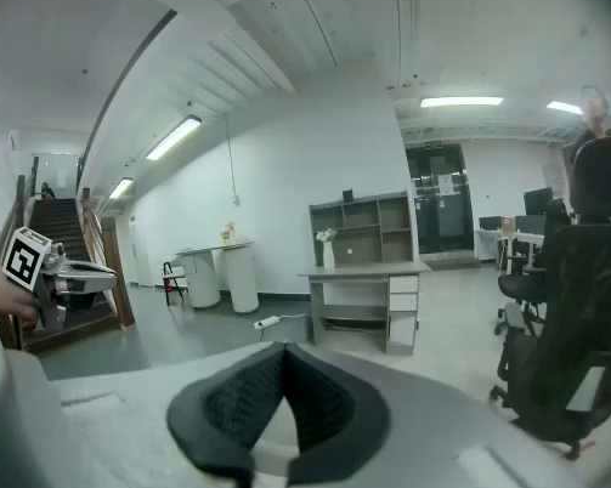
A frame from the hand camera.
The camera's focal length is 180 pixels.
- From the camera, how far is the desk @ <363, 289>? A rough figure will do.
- Roughly 172 centimeters from the viewpoint.
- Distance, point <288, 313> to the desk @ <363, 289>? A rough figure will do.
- Straight line: 77 centimeters.
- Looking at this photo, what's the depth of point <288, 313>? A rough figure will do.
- Its depth is about 173 centimeters.
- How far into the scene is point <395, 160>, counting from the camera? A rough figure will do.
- About 157 centimeters.
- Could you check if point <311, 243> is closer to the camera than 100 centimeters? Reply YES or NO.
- NO
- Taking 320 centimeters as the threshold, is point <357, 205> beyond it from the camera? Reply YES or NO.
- NO
